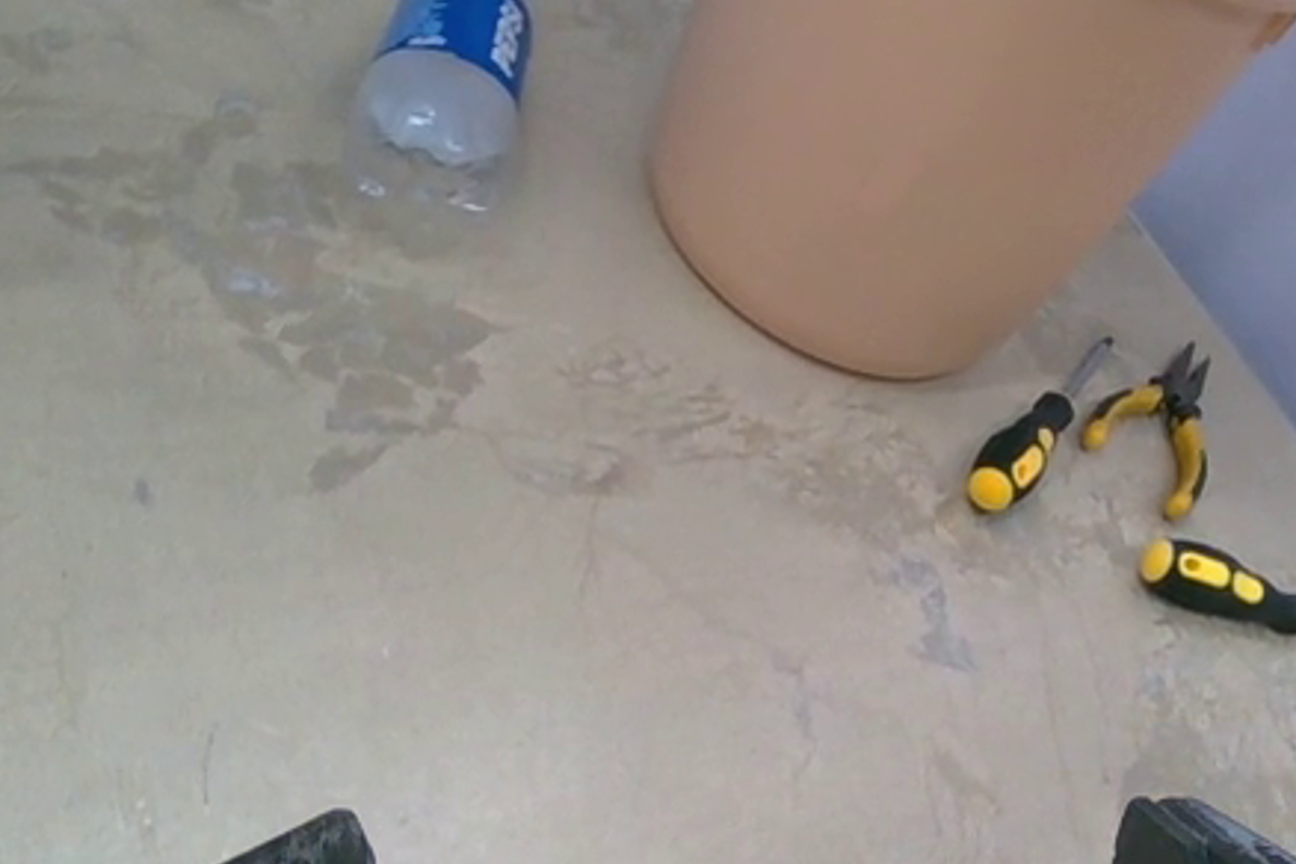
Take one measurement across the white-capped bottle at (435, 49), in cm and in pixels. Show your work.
Real span ~ 5.8 cm
Opposite edges: (383, 41), (526, 63)
Span in the image = sqrt((526 - 383)**2 + (63 - 41)**2) = 145 px
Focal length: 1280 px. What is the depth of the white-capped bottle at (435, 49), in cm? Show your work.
Depth = focal length * real span / span in the image = 1280 * 5.8 / 145 = 51.2 cm
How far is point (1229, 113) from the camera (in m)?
0.840
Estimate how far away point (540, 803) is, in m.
0.413
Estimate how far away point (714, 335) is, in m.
0.579
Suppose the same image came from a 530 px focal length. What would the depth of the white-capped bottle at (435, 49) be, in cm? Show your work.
Depth = focal length * real span / span in the image = 530 * 5.8 / 145 = 21.2 cm
